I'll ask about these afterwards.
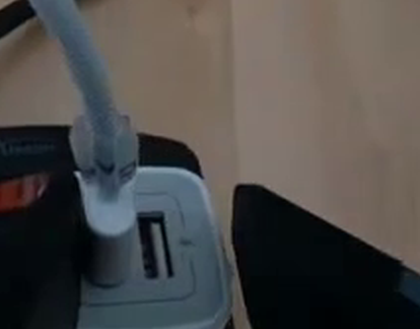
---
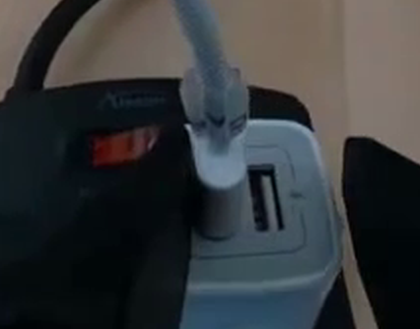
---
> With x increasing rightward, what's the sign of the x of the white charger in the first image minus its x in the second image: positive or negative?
negative
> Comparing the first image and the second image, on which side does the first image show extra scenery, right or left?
right
